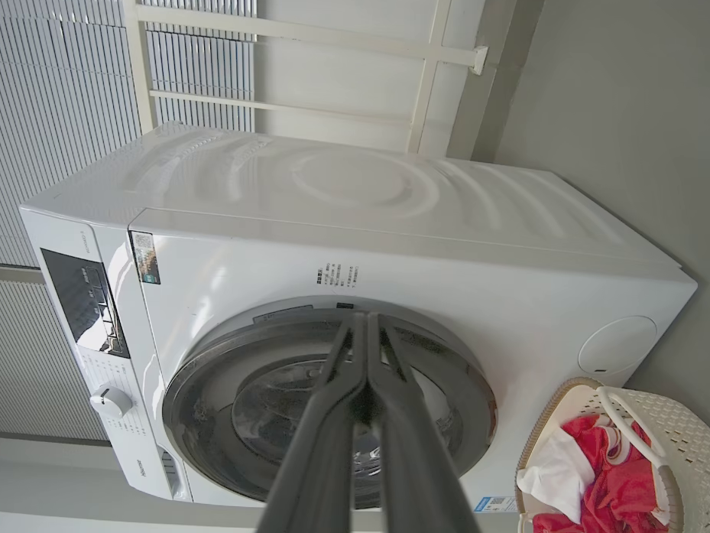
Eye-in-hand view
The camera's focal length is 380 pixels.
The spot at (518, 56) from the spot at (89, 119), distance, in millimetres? about 1437 mm
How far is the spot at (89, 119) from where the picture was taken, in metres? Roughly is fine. about 1.36 m
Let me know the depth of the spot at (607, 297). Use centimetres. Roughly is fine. about 47 cm
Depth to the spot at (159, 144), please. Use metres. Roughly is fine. about 0.66 m
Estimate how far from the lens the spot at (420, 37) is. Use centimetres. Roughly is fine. about 123 cm
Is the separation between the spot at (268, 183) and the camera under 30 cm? no
